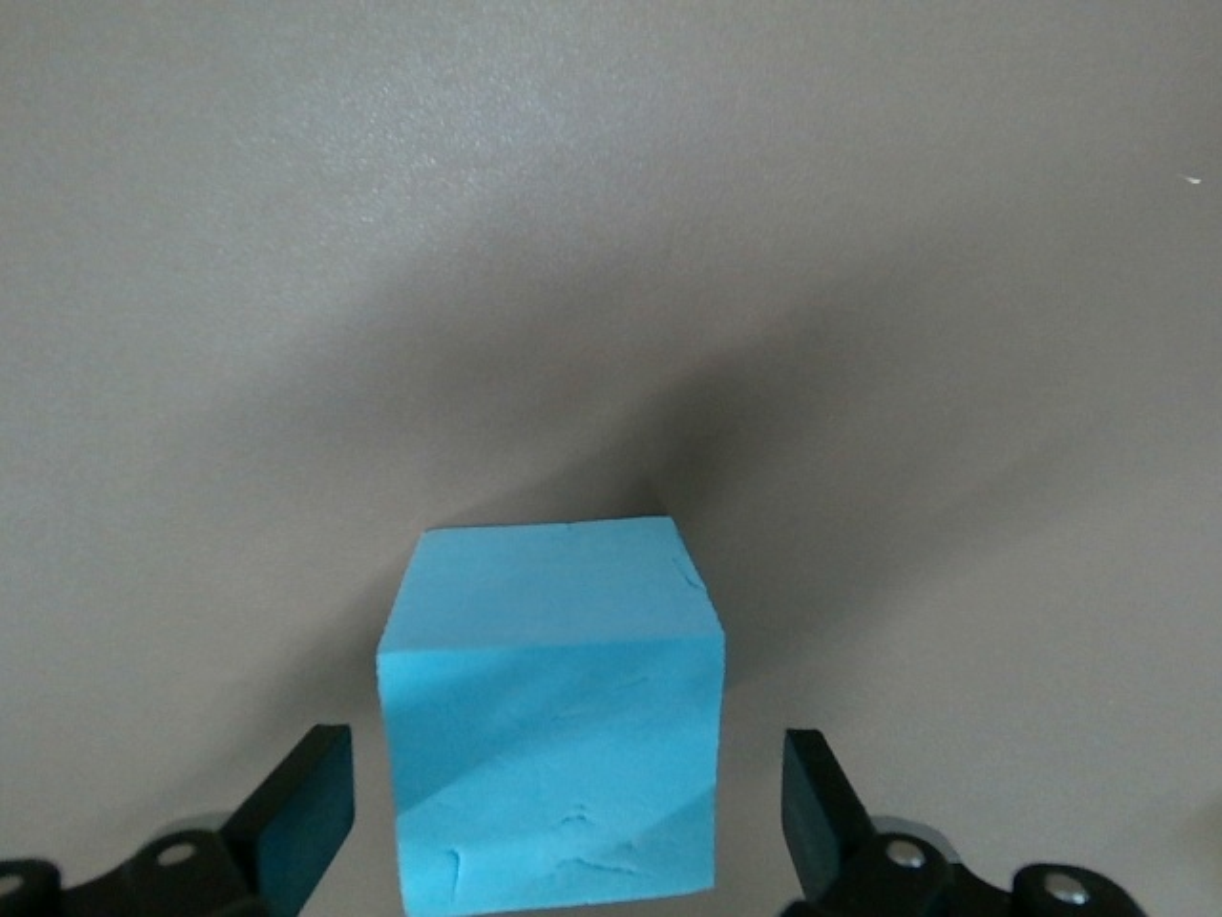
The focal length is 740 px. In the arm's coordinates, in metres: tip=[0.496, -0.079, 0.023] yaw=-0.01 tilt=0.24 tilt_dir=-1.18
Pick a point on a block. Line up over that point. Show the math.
Block: at (554, 654)
Going straight down, the gripper lands at: (570, 746)
Error right in the picture ≈ -0.002 m
Error up in the picture ≈ 0.039 m
Picture right, in the arm's axes = (cos(yaw), sin(yaw)) = (cos(-0.01), sin(-0.01)) = (1.000, -0.010)
Picture up, in the arm's axes = (-sin(yaw), cos(yaw)) = (0.010, 1.000)
Move = error right × picture right + error up × picture up = -0.002 × (1.000, -0.010) + 0.039 × (0.010, 1.000) = (-0.002, 0.039) m
Target = tip + move = (0.496, -0.079) + (-0.002, 0.039) = (0.494, -0.040) m
Length of the move = √((-0.002)² + 0.039²) = 0.039 m
Lined up before the move (within 0.02 m)? 0.039 ≥ 0.02, so no
